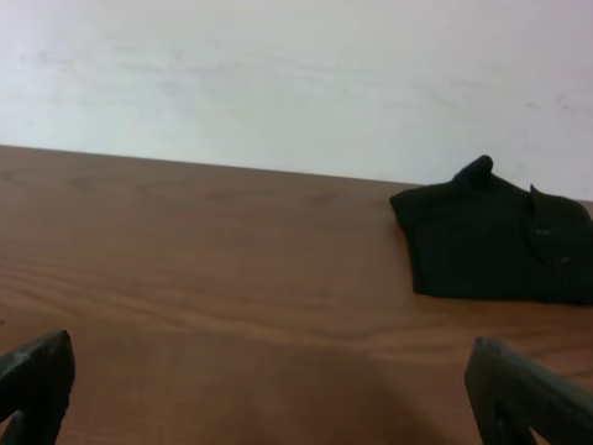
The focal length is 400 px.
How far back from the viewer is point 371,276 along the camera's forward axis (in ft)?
1.354

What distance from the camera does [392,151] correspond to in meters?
0.599

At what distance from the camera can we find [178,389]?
27.8cm

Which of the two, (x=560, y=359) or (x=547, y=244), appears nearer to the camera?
(x=560, y=359)

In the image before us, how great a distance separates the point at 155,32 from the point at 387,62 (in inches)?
12.61

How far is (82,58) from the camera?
565 millimetres

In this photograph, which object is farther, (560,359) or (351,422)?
(560,359)

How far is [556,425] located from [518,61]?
57.2cm

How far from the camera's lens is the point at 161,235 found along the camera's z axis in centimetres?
44.4

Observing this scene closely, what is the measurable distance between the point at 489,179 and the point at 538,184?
128mm

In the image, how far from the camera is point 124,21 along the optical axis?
0.536 metres

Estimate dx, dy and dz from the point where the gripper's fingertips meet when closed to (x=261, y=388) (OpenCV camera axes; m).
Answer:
(-0.019, 0.084, 0.191)

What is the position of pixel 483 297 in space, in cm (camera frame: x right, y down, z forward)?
(17.7, 7.1, 39.2)

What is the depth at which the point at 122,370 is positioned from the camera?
28.7 centimetres

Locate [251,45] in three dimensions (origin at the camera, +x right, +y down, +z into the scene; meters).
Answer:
(-0.062, -0.241, 0.541)

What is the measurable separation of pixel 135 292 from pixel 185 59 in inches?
13.90

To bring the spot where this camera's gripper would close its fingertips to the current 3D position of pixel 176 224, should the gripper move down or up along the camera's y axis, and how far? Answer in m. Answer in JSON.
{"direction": "up", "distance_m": 0.032}

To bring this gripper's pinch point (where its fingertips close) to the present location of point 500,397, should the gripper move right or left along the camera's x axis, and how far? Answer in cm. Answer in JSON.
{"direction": "right", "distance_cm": 4.7}

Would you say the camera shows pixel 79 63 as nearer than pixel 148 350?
No

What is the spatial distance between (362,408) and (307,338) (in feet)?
0.237

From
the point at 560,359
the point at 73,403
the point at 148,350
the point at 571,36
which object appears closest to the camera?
the point at 73,403

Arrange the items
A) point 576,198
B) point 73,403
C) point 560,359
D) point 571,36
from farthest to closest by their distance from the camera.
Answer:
point 576,198, point 571,36, point 560,359, point 73,403

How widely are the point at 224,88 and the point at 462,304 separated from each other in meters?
0.418

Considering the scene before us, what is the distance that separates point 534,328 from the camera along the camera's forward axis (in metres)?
0.366

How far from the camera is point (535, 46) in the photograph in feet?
1.701

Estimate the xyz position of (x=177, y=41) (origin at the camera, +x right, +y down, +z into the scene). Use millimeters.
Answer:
(-166, -252, 544)

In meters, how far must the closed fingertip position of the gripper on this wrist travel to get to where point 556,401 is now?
0.056
